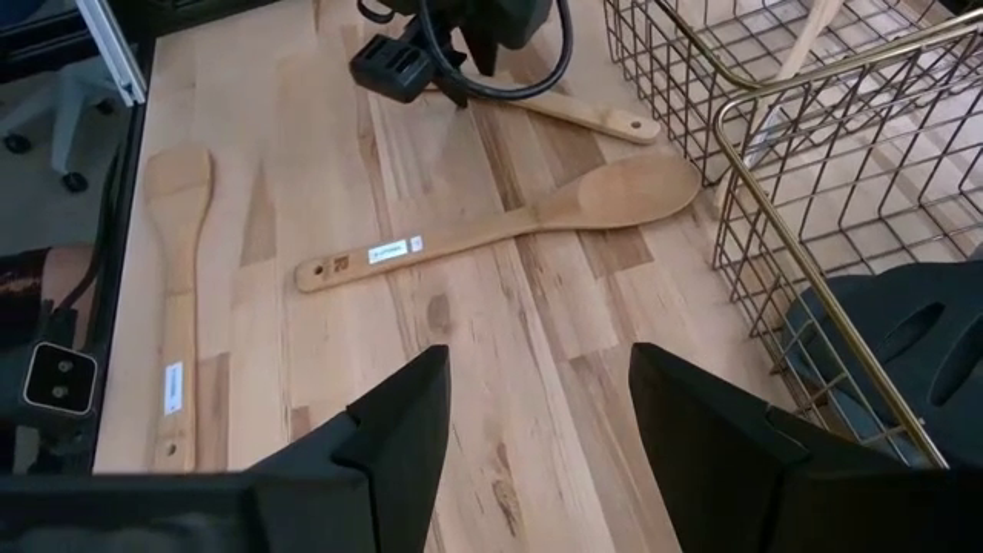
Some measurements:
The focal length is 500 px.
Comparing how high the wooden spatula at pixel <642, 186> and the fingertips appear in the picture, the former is higher.
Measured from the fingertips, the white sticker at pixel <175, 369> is 34.6 cm away.
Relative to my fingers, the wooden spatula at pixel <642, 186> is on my right.
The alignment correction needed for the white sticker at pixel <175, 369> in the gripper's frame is 24.3 cm to the left and 13.0 cm down.
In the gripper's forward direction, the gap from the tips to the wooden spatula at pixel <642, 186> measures 27.5 cm.
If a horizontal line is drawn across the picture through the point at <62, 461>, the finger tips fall above it.
